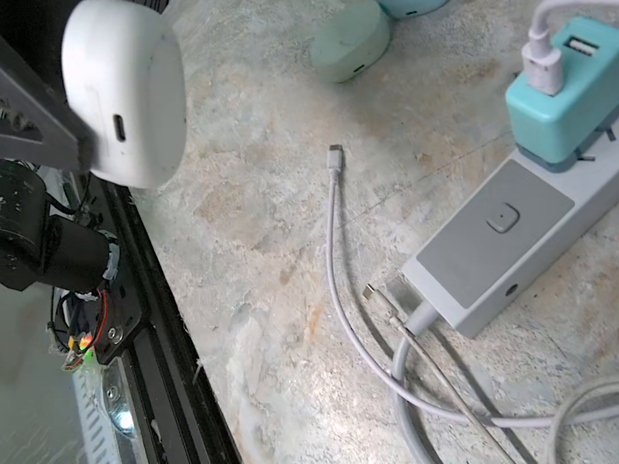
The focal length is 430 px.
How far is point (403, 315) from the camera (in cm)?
25.5
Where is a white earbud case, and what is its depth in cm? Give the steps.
Pixel: (130, 91)
Edge pixels: (67, 97), (184, 86)
Span in pixels = sqrt((184 - 67)^2 + (97 - 86)^2) = 118 px
True span: about 3.8 cm
Depth = focal length * true span / span in pixels = 430 * 3.8 / 118 = 13.8 cm
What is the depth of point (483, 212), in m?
0.21
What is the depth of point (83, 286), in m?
0.41
